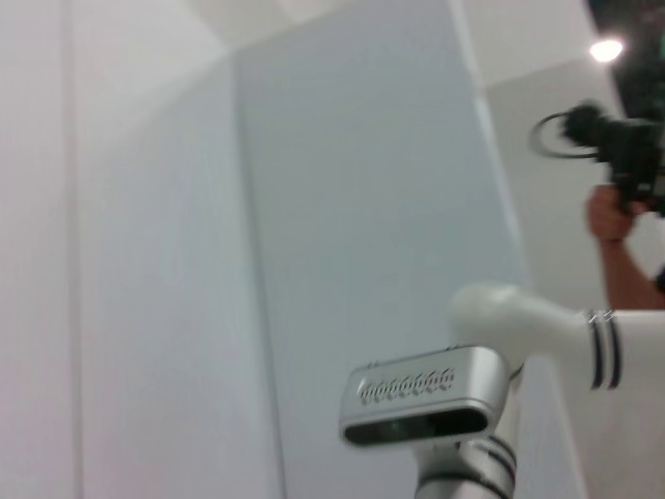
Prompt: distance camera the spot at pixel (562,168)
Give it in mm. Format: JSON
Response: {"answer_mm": 2059}

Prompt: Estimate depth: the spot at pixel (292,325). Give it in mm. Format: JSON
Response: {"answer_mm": 907}

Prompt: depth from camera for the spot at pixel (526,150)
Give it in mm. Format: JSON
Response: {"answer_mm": 2119}

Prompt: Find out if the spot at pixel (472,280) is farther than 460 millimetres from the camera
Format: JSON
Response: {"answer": true}

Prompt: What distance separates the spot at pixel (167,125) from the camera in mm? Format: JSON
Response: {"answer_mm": 851}

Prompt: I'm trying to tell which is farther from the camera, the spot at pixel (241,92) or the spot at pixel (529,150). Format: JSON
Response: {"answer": "spot at pixel (529,150)"}

